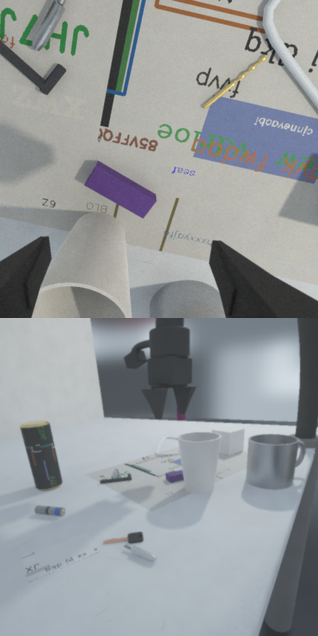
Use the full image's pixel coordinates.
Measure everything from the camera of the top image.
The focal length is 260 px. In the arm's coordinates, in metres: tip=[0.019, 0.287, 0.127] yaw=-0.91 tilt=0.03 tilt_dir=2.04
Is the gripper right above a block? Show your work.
Block: pixel (120, 189)
Spot straight below the gripper: (136, 156)
Offset right in the picture ≈ -0.013 m
Offset up in the picture ≈ -0.027 m
Picture right, in the arm's axes = (cos(yaw), sin(yaw)) = (cos(-0.91), sin(-0.91)) = (0.614, -0.790)
Picture up, in the arm's axes = (-sin(yaw), cos(yaw)) = (0.790, 0.614)
Move = offset right × picture right + offset up × picture up = -0.013 × (0.614, -0.790) + (-0.027) × (0.790, 0.614) = (-0.029, -0.006) m
New position = tip + move = (0.019, 0.287) + (-0.029, -0.006) = (-0.010, 0.281) m
Distance to move = √((-0.029)² + (-0.006)²) = 0.030 m
Lined up (within 0.02 m)? 0.030 ≥ 0.02, so no
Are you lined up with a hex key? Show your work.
Hex key: pixel (23, 65)
Spot straight below the gripper: (136, 156)
Offset right in the picture ≈ -0.091 m
Offset up in the picture ≈ 0.077 m
Picture right, in the arm's axes = (cos(yaw), sin(yaw)) = (cos(-0.91), sin(-0.91)) = (0.614, -0.790)
Picture up, in the arm's axes = (-sin(yaw), cos(yaw)) = (0.790, 0.614)
Move = offset right × picture right + offset up × picture up = -0.091 × (0.614, -0.790) + 0.077 × (0.790, 0.614) = (0.005, 0.119) m
New position = tip + move = (0.019, 0.287) + (0.005, 0.119) = (0.024, 0.406) m
Distance to move = √(0.005² + 0.119²) = 0.119 m
Lined up (within 0.02 m)? 0.119 ≥ 0.02, so no
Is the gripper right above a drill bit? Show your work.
Drill bit: pixel (234, 83)
Spot straight below the gripper: (136, 156)
Offset right in the picture ≈ 0.075 m
Offset up in the picture ≈ 0.066 m
Picture right, in the arm's axes = (cos(yaw), sin(yaw)) = (cos(-0.91), sin(-0.91)) = (0.614, -0.790)
Picture up, in the arm's axes = (-sin(yaw), cos(yaw)) = (0.790, 0.614)
Move = offset right × picture right + offset up × picture up = 0.075 × (0.614, -0.790) + 0.066 × (0.790, 0.614) = (0.098, -0.019) m
New position = tip + move = (0.019, 0.287) + (0.098, -0.019) = (0.117, 0.268) m
Distance to move = √(0.098² + (-0.019)²) = 0.100 m
Lined up (within 0.02 m)? 0.100 ≥ 0.02, so no
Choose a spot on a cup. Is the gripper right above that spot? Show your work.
Cup: pixel (89, 268)
Spot straight below the gripper: (136, 156)
Offset right in the picture ≈ -0.029 m
Offset up in the picture ≈ -0.051 m
Picture right, in the arm's axes = (cos(yaw), sin(yaw)) = (cos(-0.91), sin(-0.91)) = (0.614, -0.790)
Picture up, in the arm's axes = (-sin(yaw), cos(yaw)) = (0.790, 0.614)
Move = offset right × picture right + offset up × picture up = -0.029 × (0.614, -0.790) + (-0.051) × (0.790, 0.614) = (-0.058, -0.008) m
New position = tip + move = (0.019, 0.287) + (-0.058, -0.008) = (-0.039, 0.279) m
Distance to move = √((-0.058)² + (-0.008)²) = 0.059 m
Lined up (within 0.02 m)? 0.059 ≥ 0.02, so no
